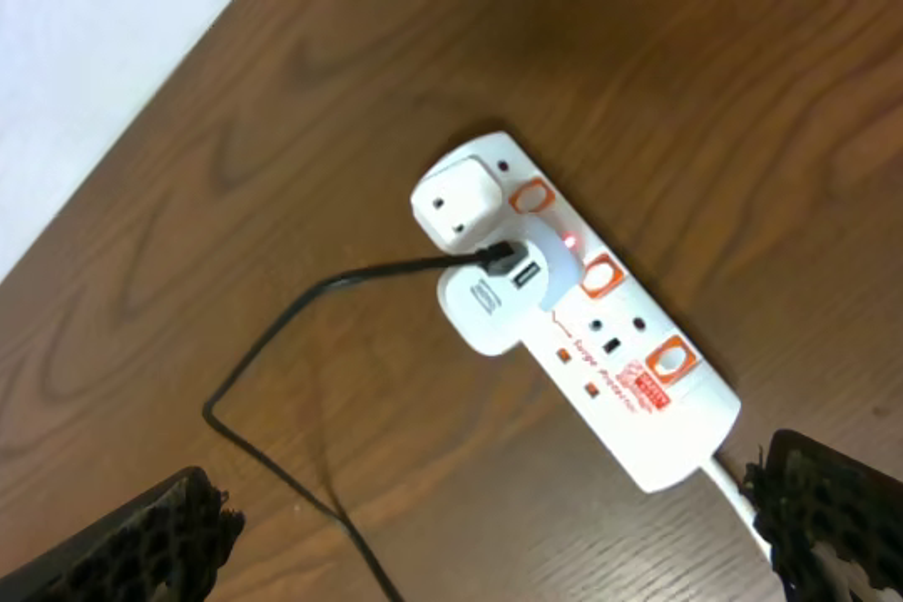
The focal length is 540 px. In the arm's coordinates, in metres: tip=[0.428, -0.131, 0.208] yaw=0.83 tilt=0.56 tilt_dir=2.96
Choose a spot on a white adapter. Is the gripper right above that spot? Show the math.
White adapter: at (479, 305)
Spot straight below the gripper: (592, 381)
Offset right in the picture ~ -0.051 m
Offset up in the picture ~ 0.039 m
Picture right, in the arm's axes = (cos(yaw), sin(yaw)) = (cos(0.83), sin(0.83)) = (0.675, 0.738)
Picture up, in the arm's axes = (-sin(yaw), cos(yaw)) = (-0.738, 0.675)
Move = offset right * picture right + offset up * picture up = -0.051 * (0.675, 0.738) + 0.039 * (-0.738, 0.675) = (-0.063, -0.011) m
Target = tip + move = (0.428, -0.131) + (-0.063, -0.011) = (0.365, -0.142) m
Length of the move = sqrt((-0.063)**2 + (-0.011)**2) = 0.064 m
Lined up (within 0.02 m)? 0.064 >= 0.02, so no
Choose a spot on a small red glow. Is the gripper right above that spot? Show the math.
Small red glow: at (571, 243)
Spot straight below the gripper: (592, 381)
Offset right in the picture ~ -0.010 m
Offset up in the picture ~ 0.072 m
Picture right, in the arm's axes = (cos(yaw), sin(yaw)) = (cos(0.83), sin(0.83)) = (0.675, 0.738)
Picture up, in the arm's axes = (-sin(yaw), cos(yaw)) = (-0.738, 0.675)
Move = offset right * picture right + offset up * picture up = -0.010 * (0.675, 0.738) + 0.072 * (-0.738, 0.675) = (-0.060, 0.041) m
Target = tip + move = (0.428, -0.131) + (-0.060, 0.041) = (0.368, -0.090) m
Length of the move = sqrt((-0.060)**2 + 0.041**2) = 0.073 m
Lined up (within 0.02 m)? 0.073 >= 0.02, so no
